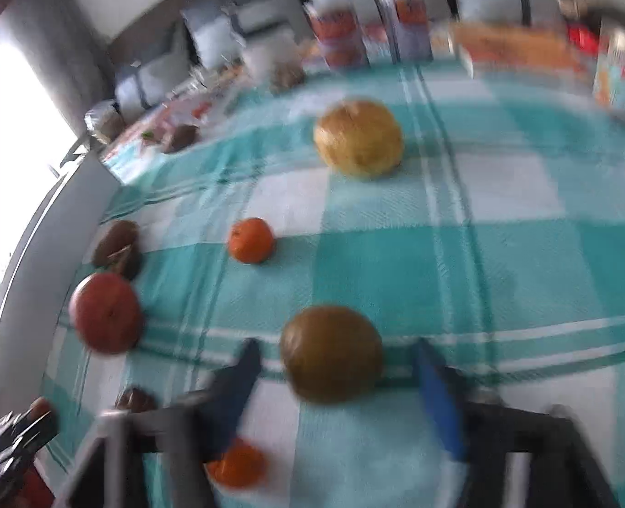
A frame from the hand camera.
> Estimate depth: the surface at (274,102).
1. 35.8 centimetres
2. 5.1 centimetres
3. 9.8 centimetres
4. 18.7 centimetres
1
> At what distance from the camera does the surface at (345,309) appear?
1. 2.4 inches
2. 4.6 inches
2
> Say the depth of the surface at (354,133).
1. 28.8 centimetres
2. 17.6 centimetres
2
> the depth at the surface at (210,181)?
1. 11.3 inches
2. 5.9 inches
1
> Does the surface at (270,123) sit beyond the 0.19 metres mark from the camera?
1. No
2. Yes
2
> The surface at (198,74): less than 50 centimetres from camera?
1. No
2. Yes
1
